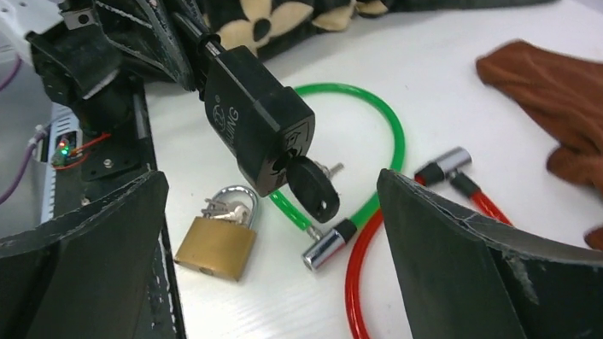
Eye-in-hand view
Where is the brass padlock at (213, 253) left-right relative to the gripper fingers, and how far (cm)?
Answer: left by 5.8
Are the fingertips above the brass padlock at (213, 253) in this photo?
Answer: yes
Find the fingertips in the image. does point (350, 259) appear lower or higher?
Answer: lower
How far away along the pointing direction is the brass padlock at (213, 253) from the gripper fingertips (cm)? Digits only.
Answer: 5.2
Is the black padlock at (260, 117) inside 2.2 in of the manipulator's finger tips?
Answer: yes
